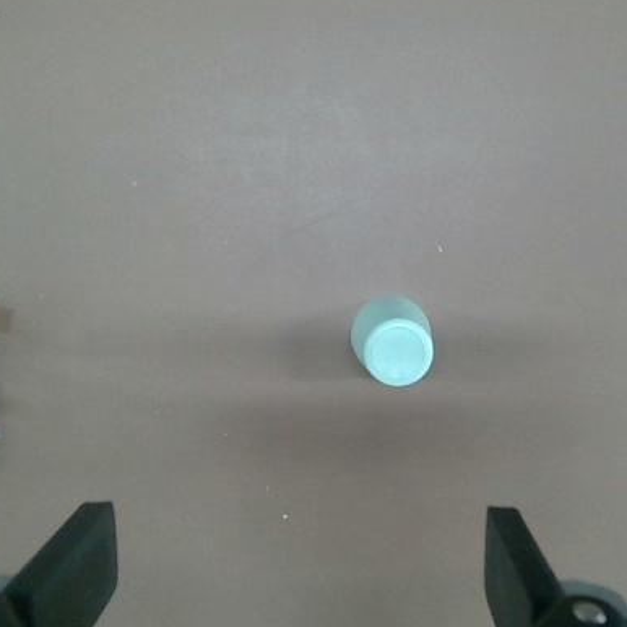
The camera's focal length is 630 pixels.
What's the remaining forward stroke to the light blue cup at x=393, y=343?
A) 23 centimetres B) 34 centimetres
B) 34 centimetres
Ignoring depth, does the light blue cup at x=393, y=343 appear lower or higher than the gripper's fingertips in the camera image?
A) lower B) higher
B) higher
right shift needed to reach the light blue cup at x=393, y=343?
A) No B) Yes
B) Yes
